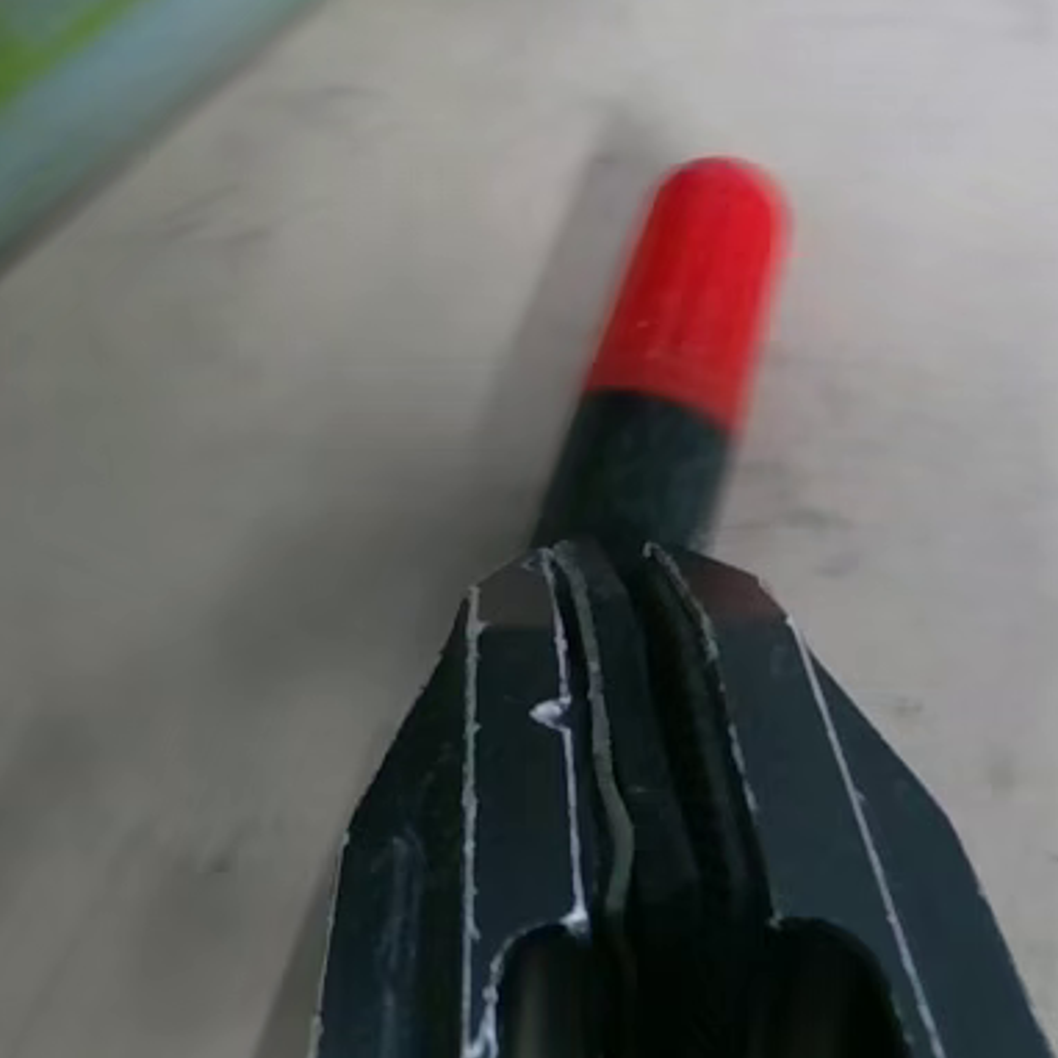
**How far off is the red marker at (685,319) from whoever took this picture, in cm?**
10.5

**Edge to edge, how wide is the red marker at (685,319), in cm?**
1.6

